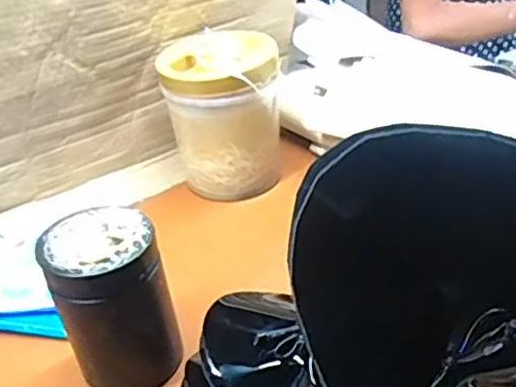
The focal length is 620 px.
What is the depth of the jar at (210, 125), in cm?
78.7
